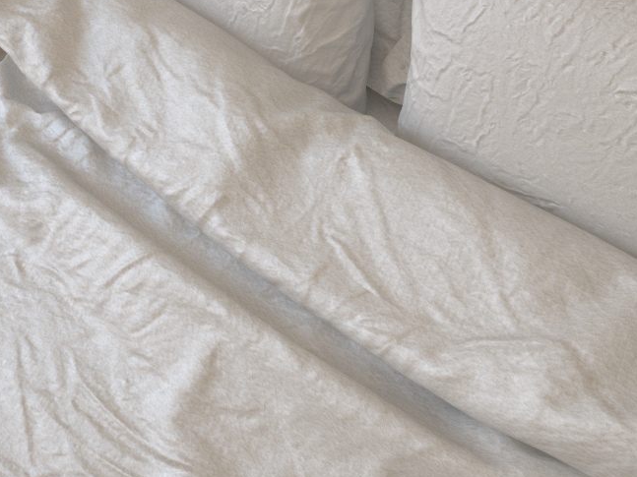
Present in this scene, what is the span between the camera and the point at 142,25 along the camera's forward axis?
1024mm

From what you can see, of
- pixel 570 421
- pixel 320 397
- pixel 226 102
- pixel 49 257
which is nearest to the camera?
pixel 570 421

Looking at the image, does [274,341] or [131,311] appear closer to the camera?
[274,341]

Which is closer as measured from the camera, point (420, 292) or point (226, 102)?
point (420, 292)

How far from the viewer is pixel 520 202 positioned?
0.80 meters

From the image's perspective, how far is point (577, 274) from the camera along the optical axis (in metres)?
0.73

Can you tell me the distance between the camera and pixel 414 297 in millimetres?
788

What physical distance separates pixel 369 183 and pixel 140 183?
31 centimetres

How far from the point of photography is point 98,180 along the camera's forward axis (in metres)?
1.04

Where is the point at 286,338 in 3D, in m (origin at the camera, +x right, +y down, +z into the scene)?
(-0.03, 0.09, 0.81)

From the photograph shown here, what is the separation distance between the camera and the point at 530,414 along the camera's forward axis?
67cm

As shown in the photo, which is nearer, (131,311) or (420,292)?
(420,292)

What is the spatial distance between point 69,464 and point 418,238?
39cm

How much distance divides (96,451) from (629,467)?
1.62 feet

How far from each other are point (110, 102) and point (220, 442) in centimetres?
43

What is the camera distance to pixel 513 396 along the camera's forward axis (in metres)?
0.69

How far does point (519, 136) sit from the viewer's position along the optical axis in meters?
0.79

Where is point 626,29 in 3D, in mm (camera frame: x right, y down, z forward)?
(253, -171, 689)

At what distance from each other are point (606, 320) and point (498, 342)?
0.09m

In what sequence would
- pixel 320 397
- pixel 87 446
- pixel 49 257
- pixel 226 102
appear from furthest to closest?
pixel 49 257, pixel 226 102, pixel 87 446, pixel 320 397

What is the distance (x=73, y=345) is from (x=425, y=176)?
16.1 inches

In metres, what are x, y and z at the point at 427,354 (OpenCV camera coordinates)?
(0.09, 0.10, 0.75)

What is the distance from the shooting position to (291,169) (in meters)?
0.90
